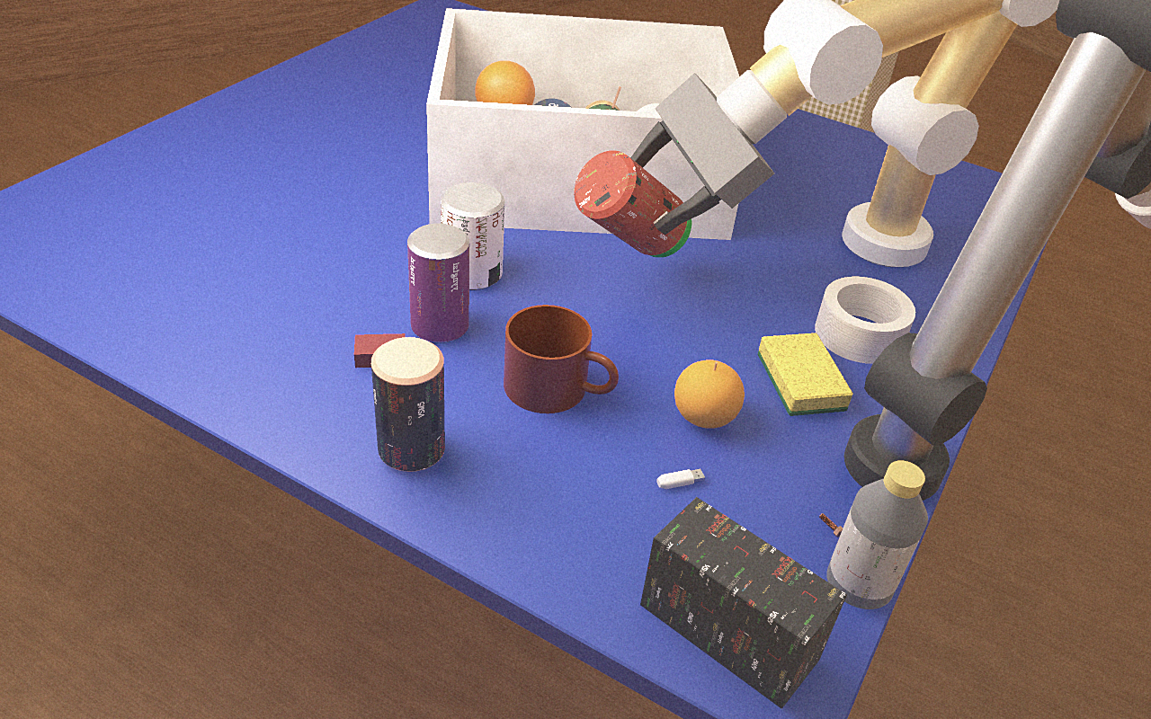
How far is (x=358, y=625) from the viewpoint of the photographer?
1.695 meters

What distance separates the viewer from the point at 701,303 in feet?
3.958

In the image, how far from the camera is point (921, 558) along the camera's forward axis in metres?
1.903

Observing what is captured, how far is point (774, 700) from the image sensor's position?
79.8 centimetres

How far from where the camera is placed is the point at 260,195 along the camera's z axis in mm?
1314

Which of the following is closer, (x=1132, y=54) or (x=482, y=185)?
(x=1132, y=54)

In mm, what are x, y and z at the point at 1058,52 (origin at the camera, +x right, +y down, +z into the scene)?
(1866, -1186, 3810)

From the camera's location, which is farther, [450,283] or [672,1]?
[672,1]

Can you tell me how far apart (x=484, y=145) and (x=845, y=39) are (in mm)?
449

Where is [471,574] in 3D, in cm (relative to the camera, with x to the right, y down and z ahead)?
(-9.2, 19.1, 87.5)

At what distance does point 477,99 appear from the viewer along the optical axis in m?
1.348

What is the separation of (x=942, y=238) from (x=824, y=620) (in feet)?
2.553

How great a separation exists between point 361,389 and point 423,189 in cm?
41.1

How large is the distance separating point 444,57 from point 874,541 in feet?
2.721

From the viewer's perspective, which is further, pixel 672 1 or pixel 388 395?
pixel 672 1

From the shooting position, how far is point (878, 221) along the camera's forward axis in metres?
1.290

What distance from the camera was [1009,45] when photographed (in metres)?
3.936
